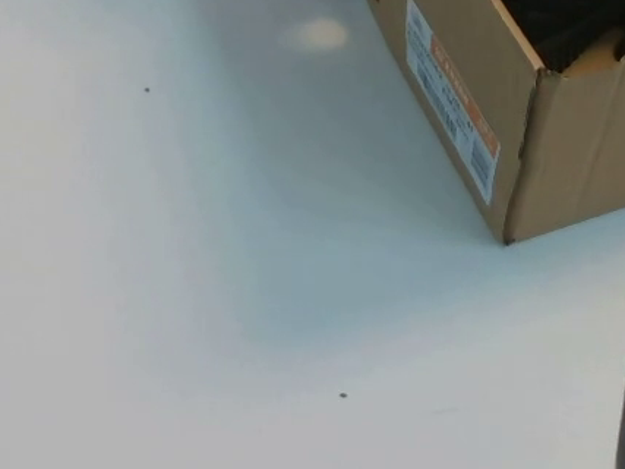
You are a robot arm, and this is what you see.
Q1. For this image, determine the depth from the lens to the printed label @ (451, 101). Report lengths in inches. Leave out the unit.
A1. 17.8

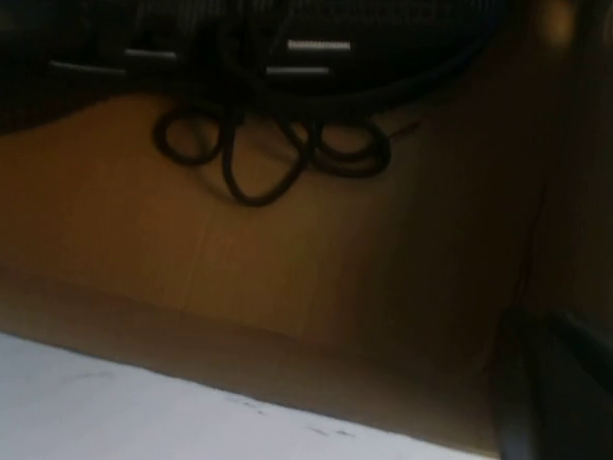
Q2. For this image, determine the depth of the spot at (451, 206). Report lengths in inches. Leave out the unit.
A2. 11.4

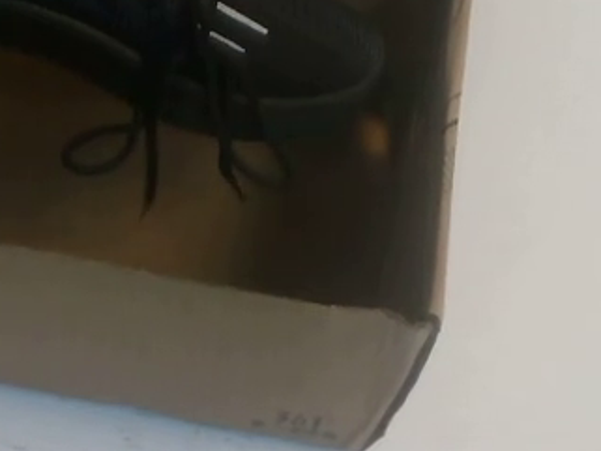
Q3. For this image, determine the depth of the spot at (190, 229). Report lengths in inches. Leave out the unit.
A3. 21.8

